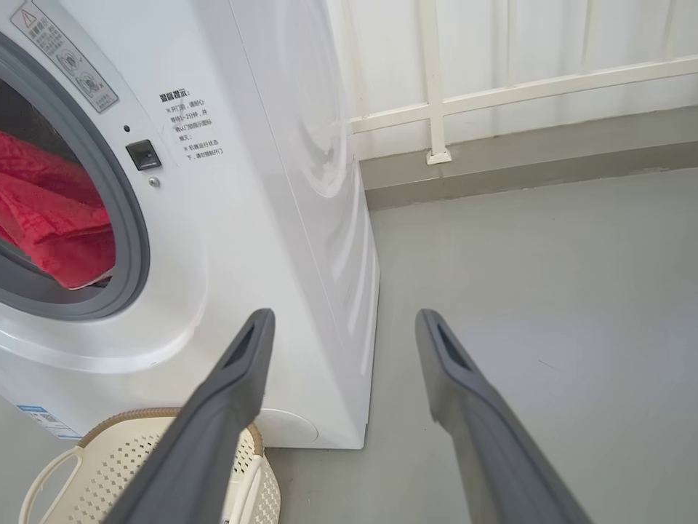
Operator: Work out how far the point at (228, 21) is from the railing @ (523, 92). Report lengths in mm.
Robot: 1070
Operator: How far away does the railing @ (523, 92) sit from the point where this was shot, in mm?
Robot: 1085
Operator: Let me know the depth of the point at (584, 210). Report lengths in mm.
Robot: 916
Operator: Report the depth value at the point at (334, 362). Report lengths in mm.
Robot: 405
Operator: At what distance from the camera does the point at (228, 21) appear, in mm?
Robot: 249
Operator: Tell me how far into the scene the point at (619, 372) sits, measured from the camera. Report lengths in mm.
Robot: 544
